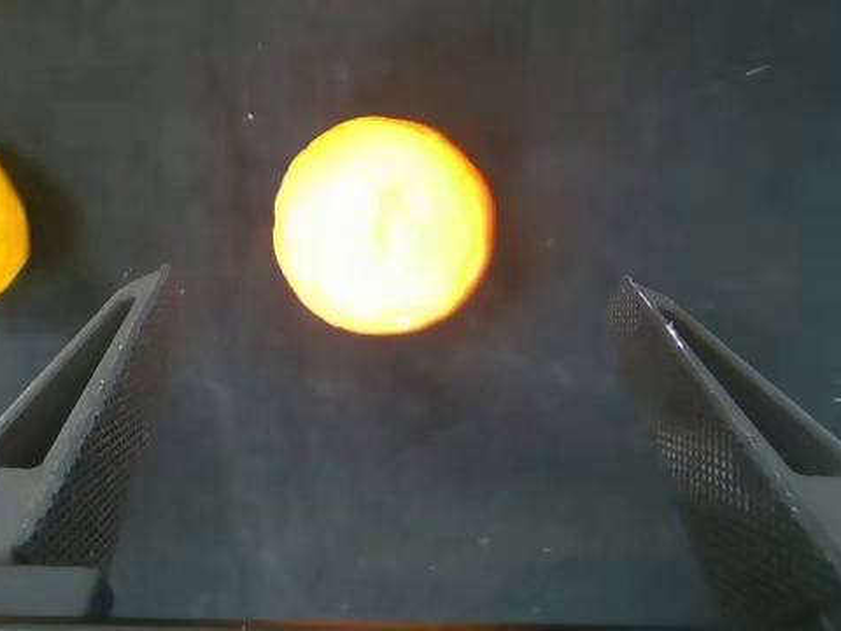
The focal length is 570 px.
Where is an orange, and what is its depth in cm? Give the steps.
Position in the image: (382, 230)
Endpoints: (275, 226), (491, 226)
Apparent size = 491 − 275 = 216 px
Actual size ≈ 6.4 cm
Distance = focal length × actual size / apparent size = 570 × 6.4 / 216 = 16.9 cm
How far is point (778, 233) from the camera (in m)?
0.227
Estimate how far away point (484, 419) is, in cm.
24.9
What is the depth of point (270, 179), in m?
0.221
